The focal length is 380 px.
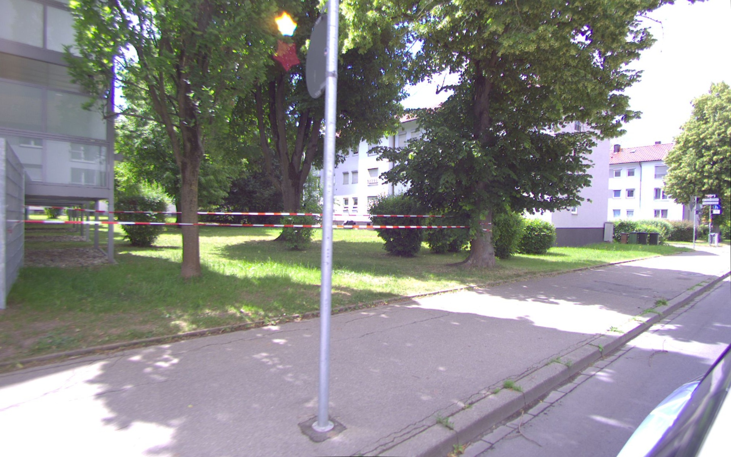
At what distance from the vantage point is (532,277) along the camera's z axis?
31.1ft

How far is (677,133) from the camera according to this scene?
43043 millimetres

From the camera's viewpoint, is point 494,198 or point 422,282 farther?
point 494,198

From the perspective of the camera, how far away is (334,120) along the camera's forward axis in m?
2.61

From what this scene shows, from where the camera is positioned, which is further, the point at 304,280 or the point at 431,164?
the point at 431,164

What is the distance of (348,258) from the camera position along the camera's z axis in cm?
1196

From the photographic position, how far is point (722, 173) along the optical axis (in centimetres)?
3767

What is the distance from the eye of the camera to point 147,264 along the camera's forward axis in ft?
26.5

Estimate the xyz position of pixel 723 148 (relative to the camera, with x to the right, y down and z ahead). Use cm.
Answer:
(3616, -727, 3764)

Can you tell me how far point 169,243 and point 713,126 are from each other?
52.0 m

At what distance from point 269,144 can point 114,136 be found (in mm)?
8957

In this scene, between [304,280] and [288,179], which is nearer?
[304,280]

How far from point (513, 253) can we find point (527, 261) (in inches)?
77.8

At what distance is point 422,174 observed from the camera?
33.3 feet

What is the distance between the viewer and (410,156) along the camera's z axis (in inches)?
418

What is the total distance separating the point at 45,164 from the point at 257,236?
1143cm

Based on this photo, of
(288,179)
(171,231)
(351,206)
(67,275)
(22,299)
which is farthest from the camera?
(351,206)

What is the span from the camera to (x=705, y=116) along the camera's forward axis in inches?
1613

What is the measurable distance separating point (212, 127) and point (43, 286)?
3.35m

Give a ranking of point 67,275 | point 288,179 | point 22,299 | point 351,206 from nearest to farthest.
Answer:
1. point 22,299
2. point 67,275
3. point 288,179
4. point 351,206

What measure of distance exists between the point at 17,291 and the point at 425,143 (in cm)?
800

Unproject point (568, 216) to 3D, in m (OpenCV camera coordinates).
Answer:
(12.92, -0.45, 23.49)

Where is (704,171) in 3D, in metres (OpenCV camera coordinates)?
(34.84, -5.11, 38.29)
